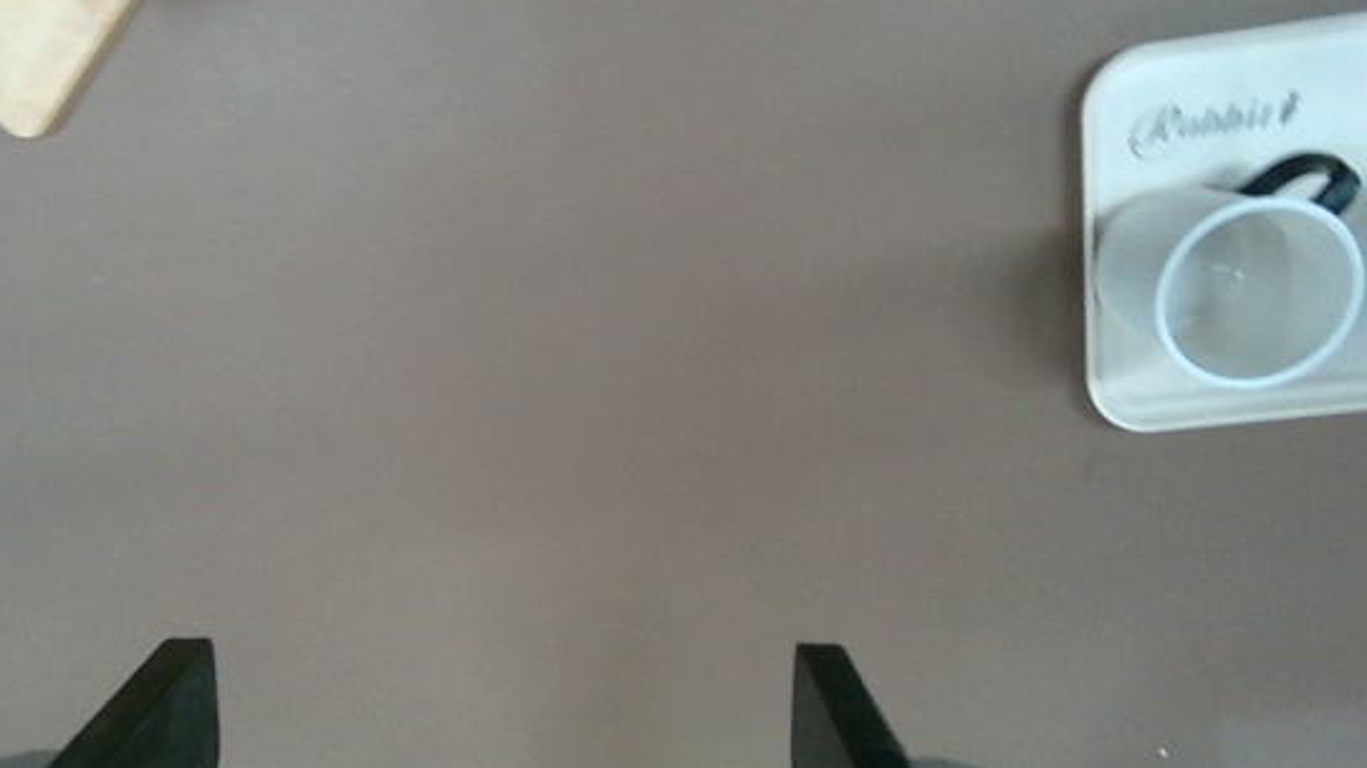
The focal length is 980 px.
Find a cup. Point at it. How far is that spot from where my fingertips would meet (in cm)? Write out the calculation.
Where the fingertips would meet: at (505, 696), depth: about 16.4 cm
Cup: at (1257, 286), depth: about 53.9 cm
Forward = object depth - fingertip depth = 53.9 - 16.4 = 37.5 cm
Right of the fingertips: about 39.4 cm
Down from the fingertips: about -8.4 cm
Distance = sqrt(forward^2 + right^2 + down^2) = sqrt(37.5^2 + 39.4^2 + (-8.4)^2) = 55.0 cm
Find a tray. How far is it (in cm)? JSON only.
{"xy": [1166, 127], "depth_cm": 54.0}
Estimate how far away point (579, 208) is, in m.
0.581
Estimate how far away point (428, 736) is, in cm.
68.3
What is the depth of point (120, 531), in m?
0.663
